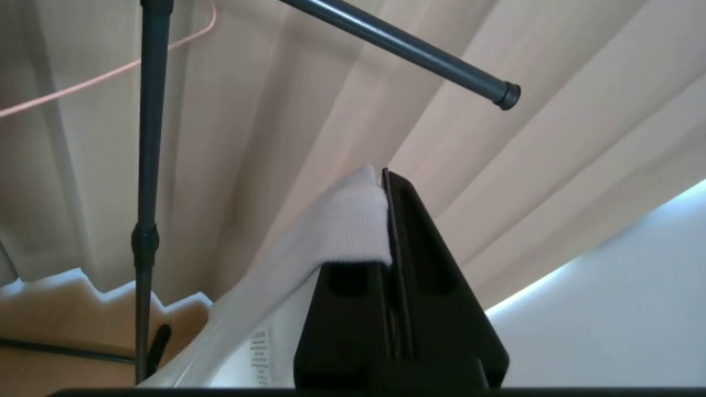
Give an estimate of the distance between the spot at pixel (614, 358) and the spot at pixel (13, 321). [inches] That's roughly 62.6 inches.
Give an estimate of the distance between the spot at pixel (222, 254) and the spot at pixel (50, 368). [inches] That's roughly 21.9 inches.
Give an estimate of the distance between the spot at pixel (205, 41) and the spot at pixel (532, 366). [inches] That's roughly 43.3 inches.
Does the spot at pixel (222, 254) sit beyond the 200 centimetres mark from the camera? no
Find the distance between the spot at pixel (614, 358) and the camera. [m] Estimated at 0.799 metres.
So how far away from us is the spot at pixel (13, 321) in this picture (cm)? Roughly 100.9 centimetres.
